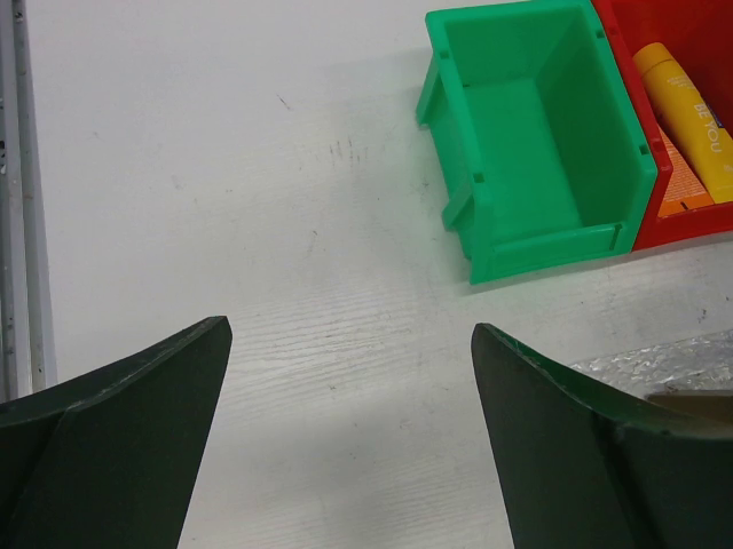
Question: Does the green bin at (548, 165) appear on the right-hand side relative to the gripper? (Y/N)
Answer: Y.

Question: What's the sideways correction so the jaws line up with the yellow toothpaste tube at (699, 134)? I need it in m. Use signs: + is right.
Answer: 0.252

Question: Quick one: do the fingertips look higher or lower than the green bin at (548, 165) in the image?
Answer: Lower.

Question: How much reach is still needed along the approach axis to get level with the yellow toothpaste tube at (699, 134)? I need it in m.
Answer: 0.216

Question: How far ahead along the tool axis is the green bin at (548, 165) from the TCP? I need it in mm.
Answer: 221

